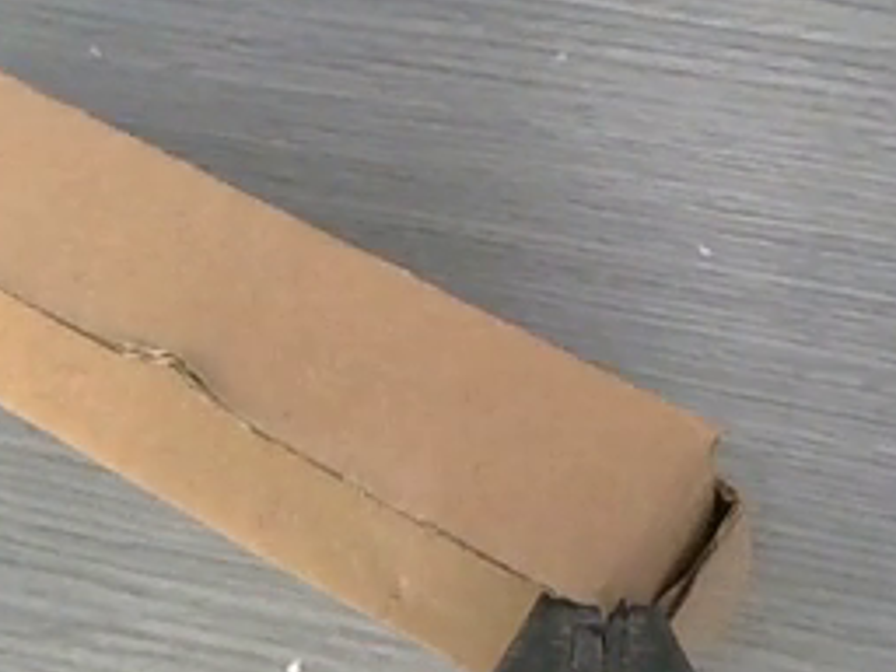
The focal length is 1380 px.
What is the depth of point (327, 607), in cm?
28.9
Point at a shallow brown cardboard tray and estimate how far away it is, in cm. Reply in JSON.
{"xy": [428, 463], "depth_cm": 14.4}
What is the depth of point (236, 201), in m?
0.160
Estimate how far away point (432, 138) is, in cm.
29.7
